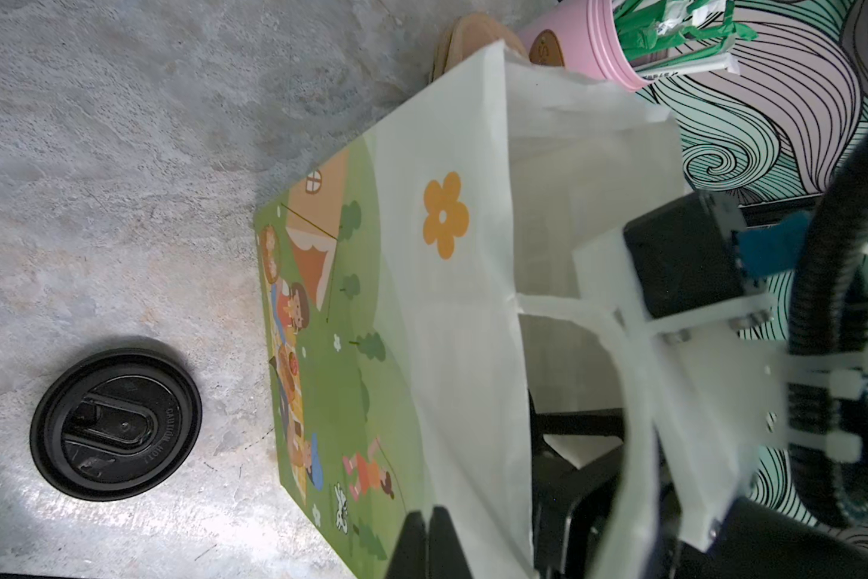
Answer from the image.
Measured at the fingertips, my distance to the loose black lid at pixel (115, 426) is 25.2 cm.
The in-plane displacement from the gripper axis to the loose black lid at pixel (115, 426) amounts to 19.3 cm left and 9.3 cm down.
